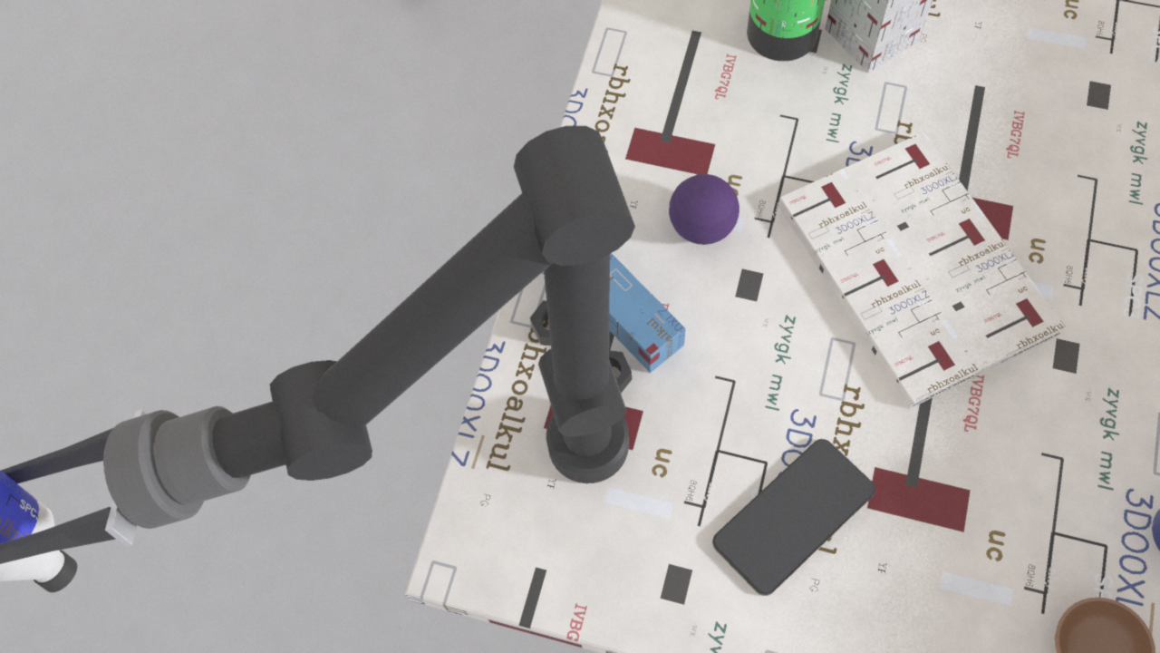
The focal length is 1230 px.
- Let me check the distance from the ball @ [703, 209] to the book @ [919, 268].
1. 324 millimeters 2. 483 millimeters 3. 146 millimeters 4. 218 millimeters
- 4.
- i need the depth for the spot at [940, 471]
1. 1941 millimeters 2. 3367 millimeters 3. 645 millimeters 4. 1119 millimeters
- 4.
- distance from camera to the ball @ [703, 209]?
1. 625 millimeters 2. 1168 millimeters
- 2.
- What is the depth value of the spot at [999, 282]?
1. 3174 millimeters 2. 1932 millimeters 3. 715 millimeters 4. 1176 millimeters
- 4.
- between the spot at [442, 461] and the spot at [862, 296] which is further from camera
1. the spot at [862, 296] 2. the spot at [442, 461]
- 2.
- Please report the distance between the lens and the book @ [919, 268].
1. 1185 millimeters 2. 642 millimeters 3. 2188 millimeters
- 1.
